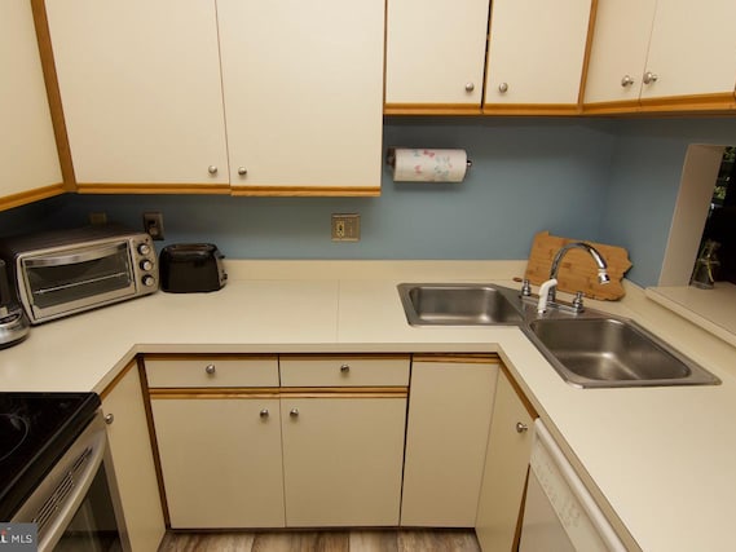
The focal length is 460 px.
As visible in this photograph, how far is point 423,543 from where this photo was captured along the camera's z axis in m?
1.75

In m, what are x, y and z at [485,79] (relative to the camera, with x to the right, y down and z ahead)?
(0.38, -0.63, 1.48)

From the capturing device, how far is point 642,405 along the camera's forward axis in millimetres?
1118

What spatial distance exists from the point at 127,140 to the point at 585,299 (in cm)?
172

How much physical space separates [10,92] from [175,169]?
1.50ft

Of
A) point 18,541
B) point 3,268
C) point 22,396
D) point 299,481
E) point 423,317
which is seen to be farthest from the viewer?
point 423,317

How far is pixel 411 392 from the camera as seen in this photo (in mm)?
1511

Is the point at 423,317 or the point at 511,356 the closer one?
the point at 511,356

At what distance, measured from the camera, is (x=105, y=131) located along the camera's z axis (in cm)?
146

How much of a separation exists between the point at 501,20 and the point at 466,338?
0.99 metres

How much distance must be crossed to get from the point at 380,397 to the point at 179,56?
125cm

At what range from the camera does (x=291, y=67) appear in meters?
1.43

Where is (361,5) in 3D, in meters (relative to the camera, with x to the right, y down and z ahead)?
(-0.02, -0.81, 1.38)

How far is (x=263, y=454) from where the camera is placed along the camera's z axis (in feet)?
5.17

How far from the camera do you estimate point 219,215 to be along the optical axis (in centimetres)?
188

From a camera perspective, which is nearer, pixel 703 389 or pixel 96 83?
pixel 703 389

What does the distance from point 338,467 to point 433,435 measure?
0.36 m

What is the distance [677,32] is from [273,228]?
1.44 meters

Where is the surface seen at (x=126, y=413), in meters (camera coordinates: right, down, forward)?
(-0.72, 0.41, 1.36)

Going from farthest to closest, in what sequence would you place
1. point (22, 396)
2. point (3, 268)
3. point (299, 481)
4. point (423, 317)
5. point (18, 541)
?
point (423, 317) > point (299, 481) > point (3, 268) > point (22, 396) > point (18, 541)

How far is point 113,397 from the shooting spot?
1279mm

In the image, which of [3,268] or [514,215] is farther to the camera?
[514,215]

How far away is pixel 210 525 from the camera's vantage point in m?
1.68
